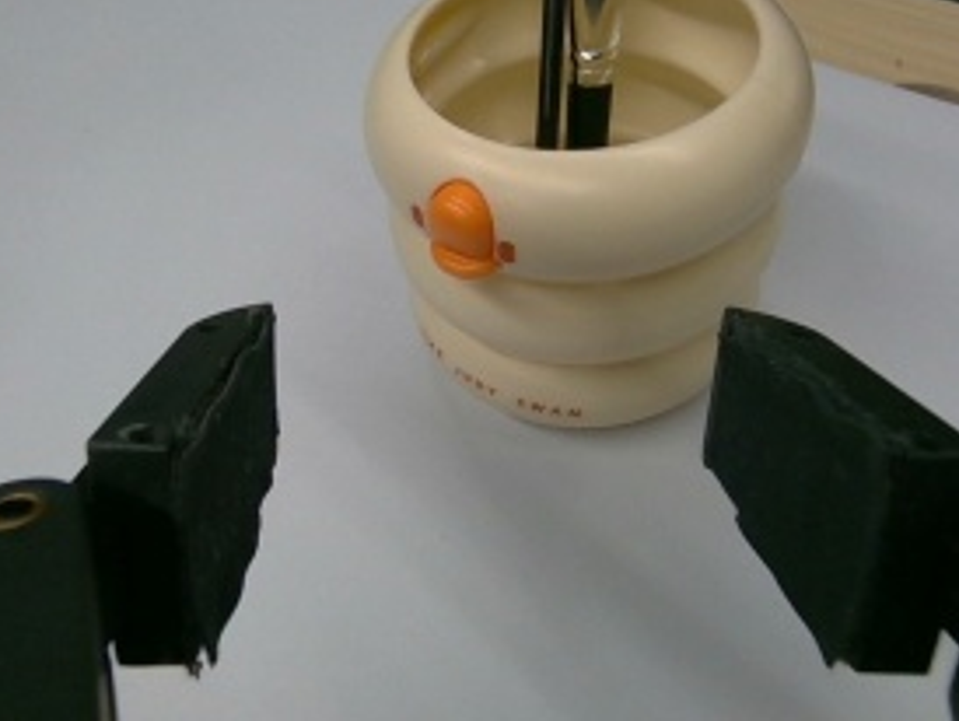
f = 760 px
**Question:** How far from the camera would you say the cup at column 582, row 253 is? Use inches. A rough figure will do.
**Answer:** 6 inches.

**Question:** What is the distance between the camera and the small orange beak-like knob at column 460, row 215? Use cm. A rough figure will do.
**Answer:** 15 centimeters.

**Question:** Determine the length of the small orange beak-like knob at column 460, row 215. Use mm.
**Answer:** 21 millimeters.

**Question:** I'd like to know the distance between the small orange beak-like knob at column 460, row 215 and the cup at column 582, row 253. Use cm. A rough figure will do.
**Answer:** 3 centimeters.

